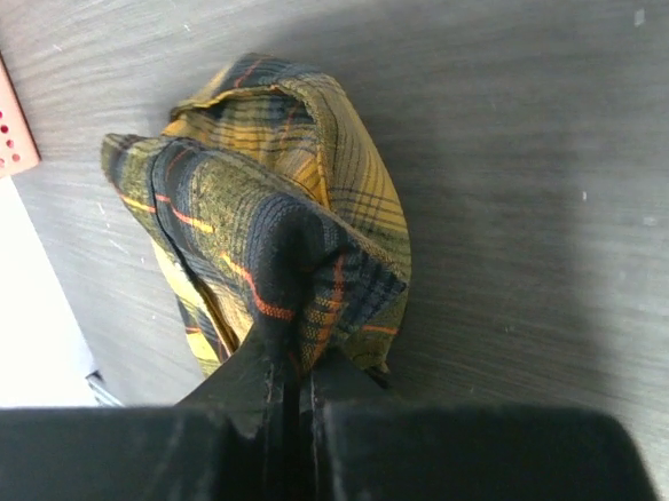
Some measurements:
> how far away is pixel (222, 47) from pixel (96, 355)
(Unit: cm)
59.9 cm
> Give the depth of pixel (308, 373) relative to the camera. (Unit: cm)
9.2 cm
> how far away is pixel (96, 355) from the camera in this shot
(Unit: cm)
71.3 cm
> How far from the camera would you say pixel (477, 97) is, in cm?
19.0 cm
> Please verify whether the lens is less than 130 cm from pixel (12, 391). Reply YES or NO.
YES
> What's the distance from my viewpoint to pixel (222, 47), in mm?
263 mm
